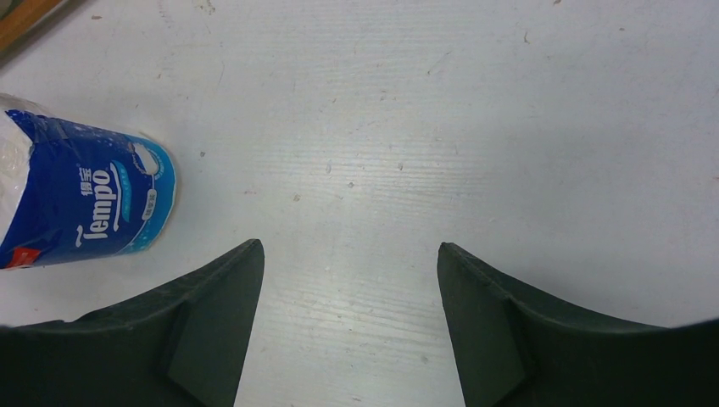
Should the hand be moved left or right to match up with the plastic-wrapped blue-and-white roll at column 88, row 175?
Left

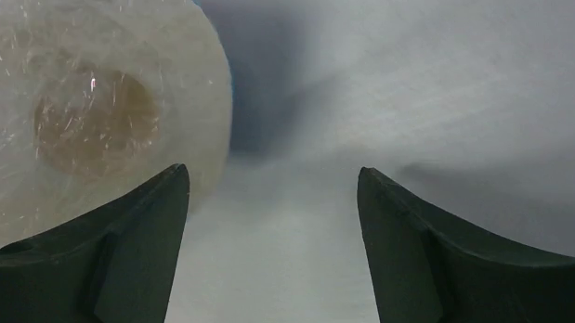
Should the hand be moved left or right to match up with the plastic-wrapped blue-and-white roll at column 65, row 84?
Left

